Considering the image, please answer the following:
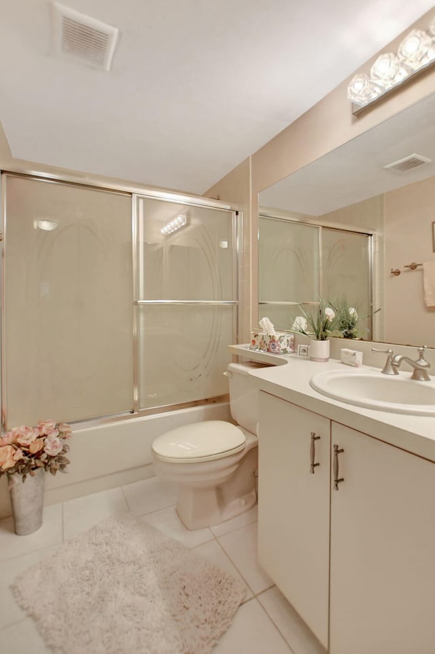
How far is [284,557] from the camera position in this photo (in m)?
0.98

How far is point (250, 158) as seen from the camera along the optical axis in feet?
6.77

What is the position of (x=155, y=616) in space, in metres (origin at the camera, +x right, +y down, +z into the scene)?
(-0.22, 1.02, 1.03)

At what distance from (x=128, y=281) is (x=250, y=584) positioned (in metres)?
1.68

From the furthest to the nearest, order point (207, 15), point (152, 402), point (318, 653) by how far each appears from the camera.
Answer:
point (152, 402), point (207, 15), point (318, 653)

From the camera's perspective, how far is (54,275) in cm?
172

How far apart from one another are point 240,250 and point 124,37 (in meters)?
1.33

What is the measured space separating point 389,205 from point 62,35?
1478 mm

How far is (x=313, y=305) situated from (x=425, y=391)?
0.77m

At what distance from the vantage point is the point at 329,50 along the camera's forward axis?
1229mm

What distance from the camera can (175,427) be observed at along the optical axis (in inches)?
79.7

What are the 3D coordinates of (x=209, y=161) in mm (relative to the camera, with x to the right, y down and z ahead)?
(-57, -1214, 2141)

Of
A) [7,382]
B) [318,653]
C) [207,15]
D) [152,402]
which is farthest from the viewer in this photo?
[152,402]

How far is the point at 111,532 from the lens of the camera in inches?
55.8

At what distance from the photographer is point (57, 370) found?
1.75m

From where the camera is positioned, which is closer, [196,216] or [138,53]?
[138,53]

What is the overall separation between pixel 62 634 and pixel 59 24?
2.18m

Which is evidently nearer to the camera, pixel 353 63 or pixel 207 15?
pixel 207 15

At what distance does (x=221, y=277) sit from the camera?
2.26m

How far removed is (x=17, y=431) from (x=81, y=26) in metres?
1.75

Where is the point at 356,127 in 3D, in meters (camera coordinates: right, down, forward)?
(0.64, -0.92, 1.35)

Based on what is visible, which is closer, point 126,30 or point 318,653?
point 318,653

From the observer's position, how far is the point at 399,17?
108 centimetres
